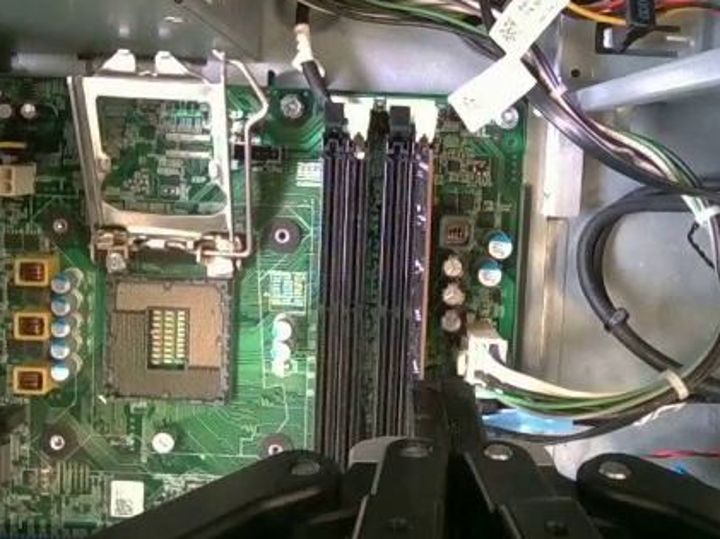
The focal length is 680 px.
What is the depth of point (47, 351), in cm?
23.0
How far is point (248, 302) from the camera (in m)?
0.23
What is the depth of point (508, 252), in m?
0.22
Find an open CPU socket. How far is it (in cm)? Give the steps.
Pixel: (168, 343)
Edges: (109, 336), (228, 342)
Apparent size = √((228 - 109)² + (342 - 336)²) = 119 px
Real size ≈ 4.1 cm
Depth = focal length · real size / apparent size = 680 · 4.1 / 119 = 23.4 cm
